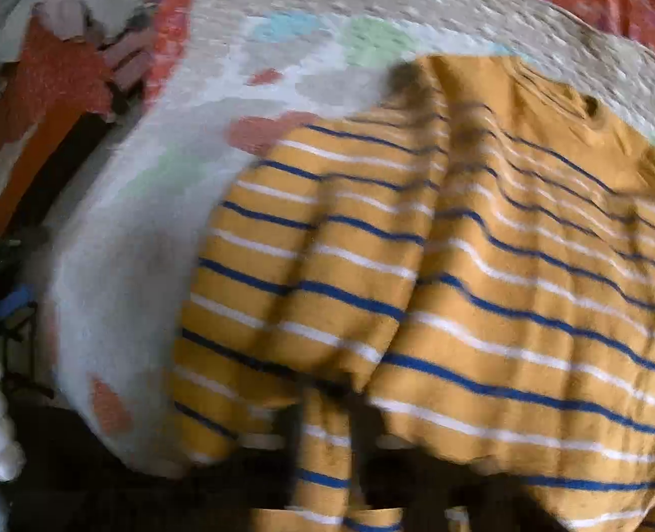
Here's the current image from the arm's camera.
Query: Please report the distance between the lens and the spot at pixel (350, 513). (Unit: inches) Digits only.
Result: 4.1
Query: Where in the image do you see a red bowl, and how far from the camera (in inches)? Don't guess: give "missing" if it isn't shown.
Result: missing
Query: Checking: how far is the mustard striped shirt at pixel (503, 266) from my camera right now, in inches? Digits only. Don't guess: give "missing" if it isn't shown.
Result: 5.9
